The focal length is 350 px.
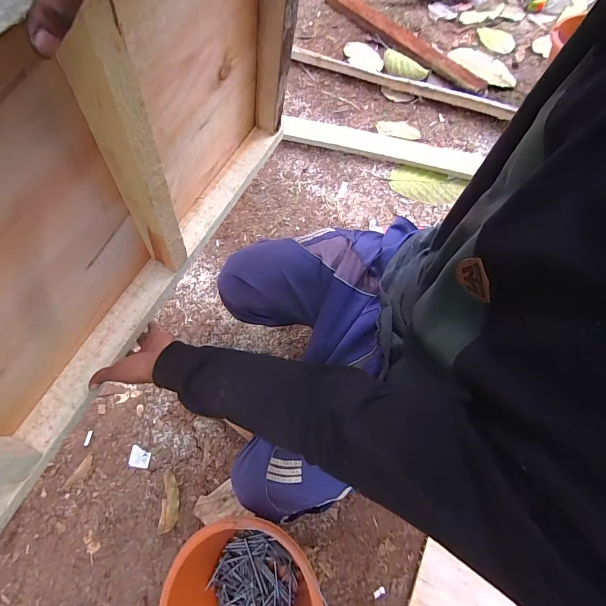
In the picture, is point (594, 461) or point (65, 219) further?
point (65, 219)

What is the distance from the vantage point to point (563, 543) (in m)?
0.17

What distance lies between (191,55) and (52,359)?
0.47 m

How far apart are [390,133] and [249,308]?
0.74 meters

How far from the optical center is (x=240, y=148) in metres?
0.72

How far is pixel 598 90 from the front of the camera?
0.629 feet

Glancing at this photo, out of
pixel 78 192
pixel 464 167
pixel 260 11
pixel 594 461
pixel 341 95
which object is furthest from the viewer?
pixel 341 95

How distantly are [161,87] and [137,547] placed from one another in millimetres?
858

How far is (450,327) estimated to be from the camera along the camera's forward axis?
28.5 centimetres

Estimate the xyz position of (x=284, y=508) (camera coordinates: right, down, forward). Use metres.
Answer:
(-0.035, 0.357, 0.650)

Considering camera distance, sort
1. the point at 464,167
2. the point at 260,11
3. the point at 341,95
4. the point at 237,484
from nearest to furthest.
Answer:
the point at 260,11 < the point at 237,484 < the point at 464,167 < the point at 341,95

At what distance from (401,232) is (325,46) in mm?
1029

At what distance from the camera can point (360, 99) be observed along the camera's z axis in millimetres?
1128

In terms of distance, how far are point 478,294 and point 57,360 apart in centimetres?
56.7

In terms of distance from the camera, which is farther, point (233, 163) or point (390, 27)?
point (390, 27)

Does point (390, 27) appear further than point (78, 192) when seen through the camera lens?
Yes

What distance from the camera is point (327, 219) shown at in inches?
38.56

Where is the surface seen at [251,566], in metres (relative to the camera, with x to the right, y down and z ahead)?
(-0.102, 0.503, 0.719)

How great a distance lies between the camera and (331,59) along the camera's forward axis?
118.2 cm

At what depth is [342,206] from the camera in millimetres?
991

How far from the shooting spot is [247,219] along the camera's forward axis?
1.00 m

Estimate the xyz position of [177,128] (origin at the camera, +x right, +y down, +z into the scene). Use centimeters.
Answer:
(-18.5, -25.7, 48.8)

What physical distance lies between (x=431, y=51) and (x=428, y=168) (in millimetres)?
505
